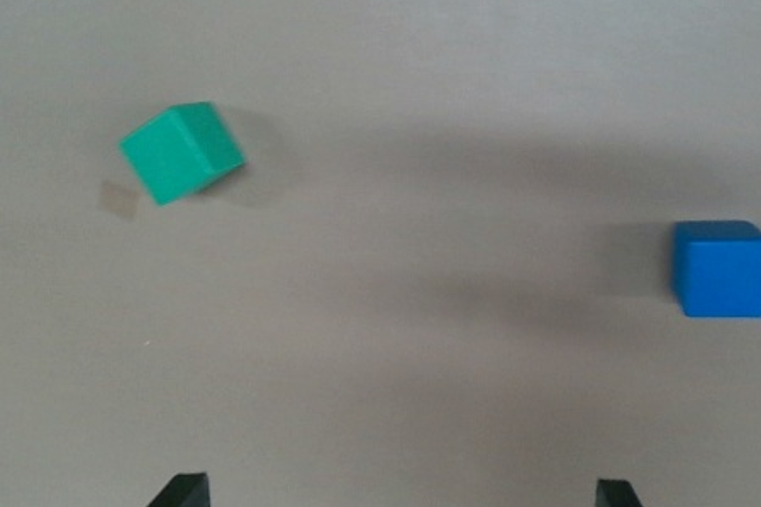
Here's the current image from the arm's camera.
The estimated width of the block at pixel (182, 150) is 66 mm.
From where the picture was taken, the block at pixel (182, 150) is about 416 mm away.
